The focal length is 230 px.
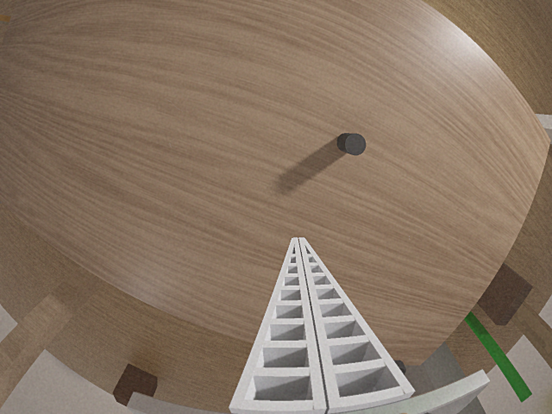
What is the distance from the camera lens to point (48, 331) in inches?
23.81

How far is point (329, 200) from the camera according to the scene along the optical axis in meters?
0.252

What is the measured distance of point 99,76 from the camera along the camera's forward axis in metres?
0.205

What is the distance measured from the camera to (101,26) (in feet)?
0.590

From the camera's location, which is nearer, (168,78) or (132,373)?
(168,78)

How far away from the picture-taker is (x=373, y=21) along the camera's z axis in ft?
0.604

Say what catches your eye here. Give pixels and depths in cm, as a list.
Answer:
- cylinder [351,143]: 19.9 cm

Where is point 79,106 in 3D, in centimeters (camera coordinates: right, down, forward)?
(-26.8, -13.7, 21.6)

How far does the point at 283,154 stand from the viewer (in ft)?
0.778

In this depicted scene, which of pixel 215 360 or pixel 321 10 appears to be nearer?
pixel 321 10

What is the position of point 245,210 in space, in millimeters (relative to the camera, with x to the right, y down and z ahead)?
(-34, 4, 258)

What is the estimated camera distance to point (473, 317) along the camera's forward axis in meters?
1.321

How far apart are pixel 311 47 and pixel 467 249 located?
0.354 m

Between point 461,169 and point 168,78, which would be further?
point 461,169

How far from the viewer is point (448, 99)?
0.207 meters

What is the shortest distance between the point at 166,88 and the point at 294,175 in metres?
0.173

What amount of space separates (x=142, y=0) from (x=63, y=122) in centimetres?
20.3

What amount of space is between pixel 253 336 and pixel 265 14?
1.414ft
